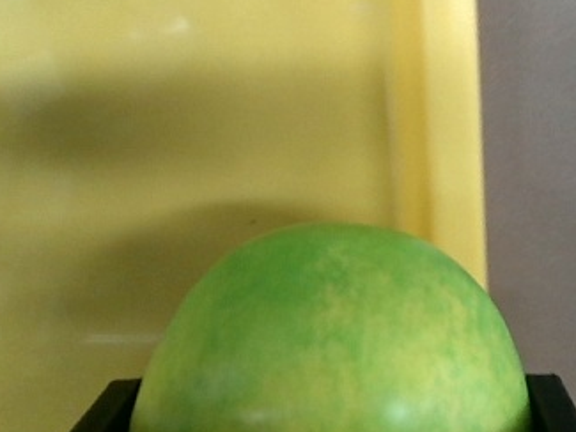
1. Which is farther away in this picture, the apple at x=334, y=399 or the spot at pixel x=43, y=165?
spot at pixel x=43, y=165
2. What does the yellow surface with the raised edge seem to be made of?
It seems to be made of smooth, slightly shiny plastic.
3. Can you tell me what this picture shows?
A rounded green object that looks like a fruit sits between two dark gripper fingers, over a yellow tray-like surface with a greyish area to the right.
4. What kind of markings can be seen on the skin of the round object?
It has soft, mottled patches where darker and paler shades blend together.
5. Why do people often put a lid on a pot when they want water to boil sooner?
The lid traps heat and steam, so the water warms up faster.
